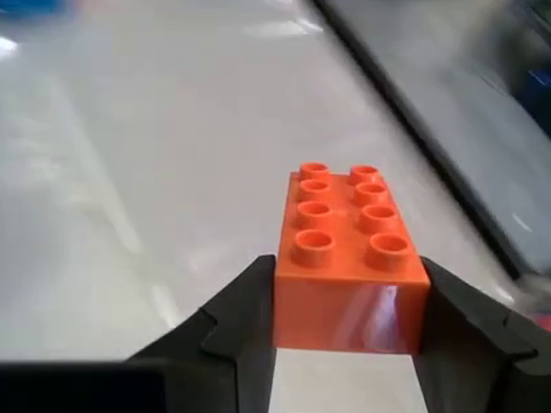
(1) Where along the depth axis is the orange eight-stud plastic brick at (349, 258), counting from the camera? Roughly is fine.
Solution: 4 in.
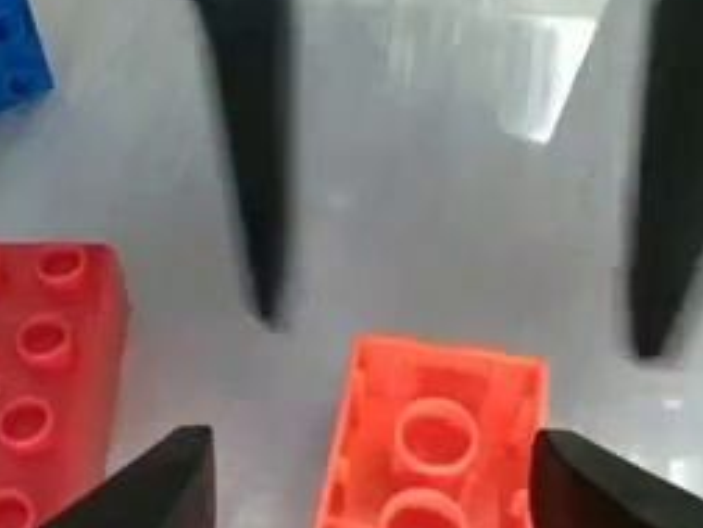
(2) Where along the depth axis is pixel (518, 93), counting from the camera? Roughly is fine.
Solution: 9 in.
